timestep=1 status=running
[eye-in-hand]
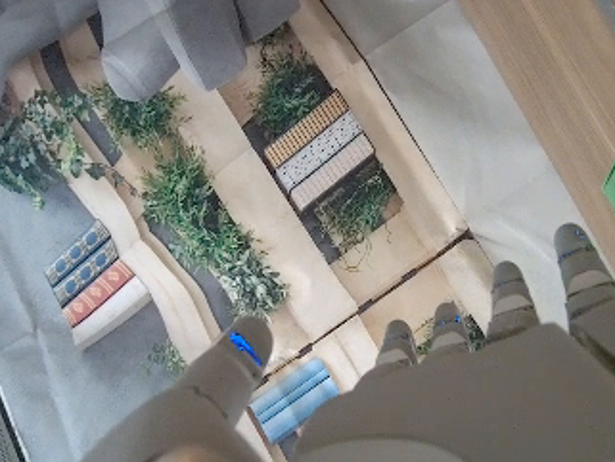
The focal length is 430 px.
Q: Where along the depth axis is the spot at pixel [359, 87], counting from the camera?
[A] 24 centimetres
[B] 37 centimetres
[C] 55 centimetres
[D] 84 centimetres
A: [C]
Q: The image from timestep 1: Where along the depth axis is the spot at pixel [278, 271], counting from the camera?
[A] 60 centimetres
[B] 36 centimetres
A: [A]
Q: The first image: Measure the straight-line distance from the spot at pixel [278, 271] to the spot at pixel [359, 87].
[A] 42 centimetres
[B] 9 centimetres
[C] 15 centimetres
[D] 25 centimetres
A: [D]
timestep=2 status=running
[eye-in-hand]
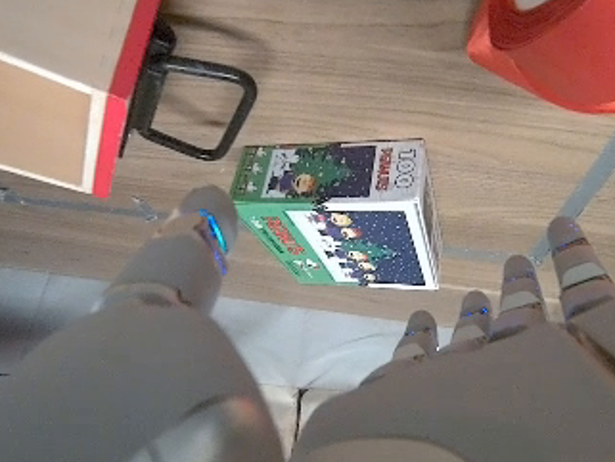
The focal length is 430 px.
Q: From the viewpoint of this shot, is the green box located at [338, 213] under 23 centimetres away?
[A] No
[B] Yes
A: [A]
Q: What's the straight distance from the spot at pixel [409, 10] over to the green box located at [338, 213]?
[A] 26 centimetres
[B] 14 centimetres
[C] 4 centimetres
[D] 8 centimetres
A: [B]
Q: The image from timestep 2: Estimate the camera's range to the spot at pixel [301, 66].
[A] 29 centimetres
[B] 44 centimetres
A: [A]
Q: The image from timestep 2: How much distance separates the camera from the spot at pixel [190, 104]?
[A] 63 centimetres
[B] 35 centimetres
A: [B]
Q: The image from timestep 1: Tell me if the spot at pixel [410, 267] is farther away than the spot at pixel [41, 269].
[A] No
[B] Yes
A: [A]
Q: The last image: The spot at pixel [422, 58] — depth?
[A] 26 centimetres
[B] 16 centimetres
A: [A]
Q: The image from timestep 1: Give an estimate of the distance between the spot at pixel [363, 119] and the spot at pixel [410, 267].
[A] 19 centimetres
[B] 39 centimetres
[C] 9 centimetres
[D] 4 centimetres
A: [A]
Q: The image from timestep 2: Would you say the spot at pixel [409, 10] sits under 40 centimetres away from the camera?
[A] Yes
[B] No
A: [A]
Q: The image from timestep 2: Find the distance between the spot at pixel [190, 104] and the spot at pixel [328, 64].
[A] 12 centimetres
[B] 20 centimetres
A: [A]
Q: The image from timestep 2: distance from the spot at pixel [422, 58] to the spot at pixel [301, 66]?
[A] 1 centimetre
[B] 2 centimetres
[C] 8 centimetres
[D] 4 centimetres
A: [C]
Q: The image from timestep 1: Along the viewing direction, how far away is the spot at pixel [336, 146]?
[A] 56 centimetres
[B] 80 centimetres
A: [A]
